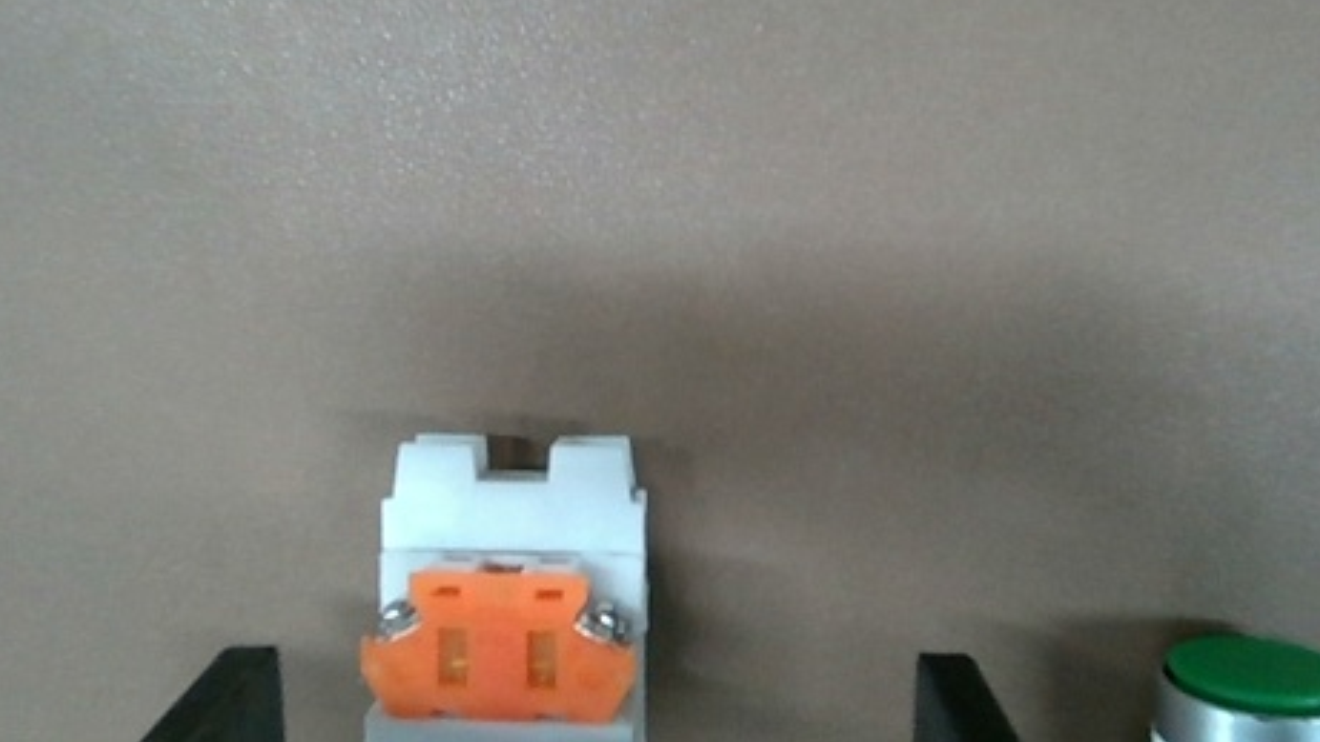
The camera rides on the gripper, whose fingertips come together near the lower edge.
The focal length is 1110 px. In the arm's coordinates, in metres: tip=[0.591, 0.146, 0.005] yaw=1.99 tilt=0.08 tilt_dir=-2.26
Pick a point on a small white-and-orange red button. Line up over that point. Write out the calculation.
Small white-and-orange red button: pixel (505, 648)
Going straight down, the gripper lands at: (597, 718)
Gap right in the image: about -0.011 m
Gap up in the image: about 0.015 m
Image right, in the arm's axes = (cos(yaw), sin(yaw)) = (cos(1.99), sin(1.99)) = (-0.407, 0.913)
Image up, in the arm's axes = (-sin(yaw), cos(yaw)) = (-0.913, -0.407)
Move = gap right * image right + gap up * image up = -0.011 * (-0.407, 0.913) + 0.015 * (-0.913, -0.407) = (-0.009, -0.016) m
New position = tip + move = (0.591, 0.146) + (-0.009, -0.016) = (0.582, 0.130) m
Distance to move = sqrt((-0.009)^2 + (-0.016)^2) = 0.018 m
Lined up before moving (within 0.02 m)? 0.018 < 0.02, so yes
